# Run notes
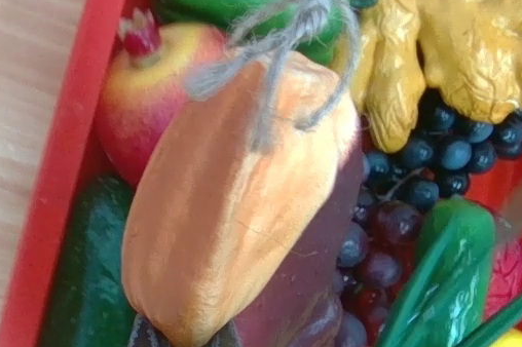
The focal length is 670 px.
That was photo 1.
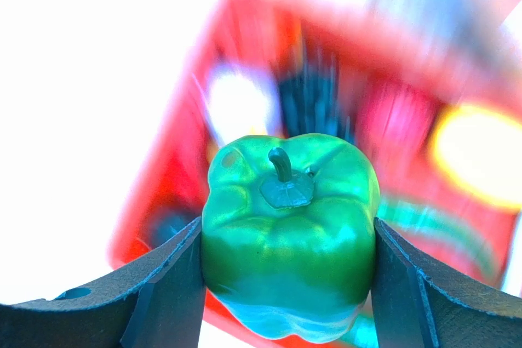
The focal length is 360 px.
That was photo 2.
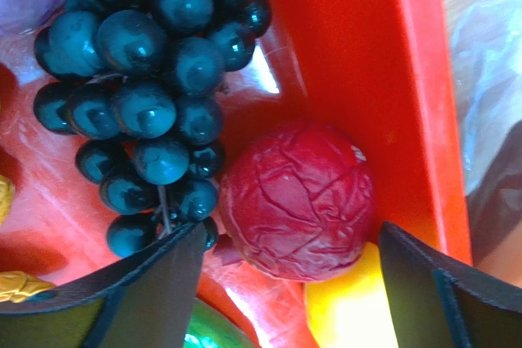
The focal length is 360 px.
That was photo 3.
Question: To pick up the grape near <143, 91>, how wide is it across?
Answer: 0.7 inches

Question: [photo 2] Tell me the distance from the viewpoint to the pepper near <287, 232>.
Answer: 4.5 inches

